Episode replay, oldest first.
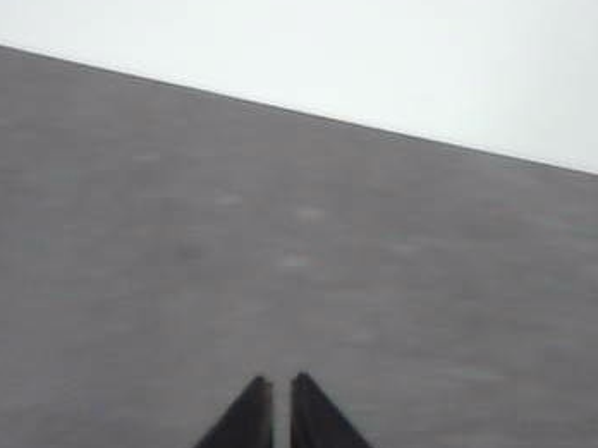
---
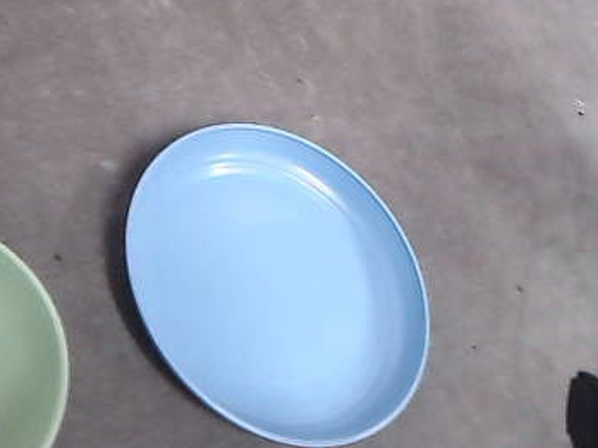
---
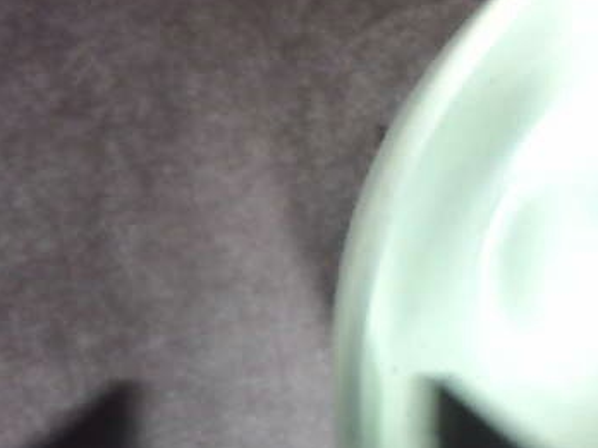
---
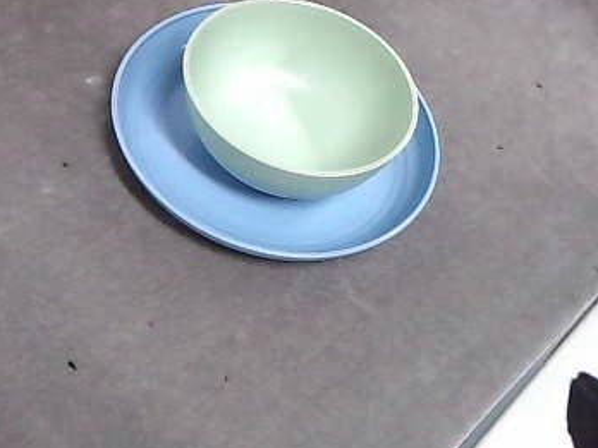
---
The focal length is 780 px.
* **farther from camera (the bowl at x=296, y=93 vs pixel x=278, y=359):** the bowl at x=296, y=93
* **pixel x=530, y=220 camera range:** 50.4 centimeters
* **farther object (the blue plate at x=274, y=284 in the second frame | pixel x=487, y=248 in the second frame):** pixel x=487, y=248 in the second frame
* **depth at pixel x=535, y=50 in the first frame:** 77.1 centimeters
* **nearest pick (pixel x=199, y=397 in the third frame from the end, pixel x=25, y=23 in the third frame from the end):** pixel x=199, y=397 in the third frame from the end
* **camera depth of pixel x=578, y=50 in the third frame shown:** 14.4 centimeters
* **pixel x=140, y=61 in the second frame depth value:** 50.0 centimeters
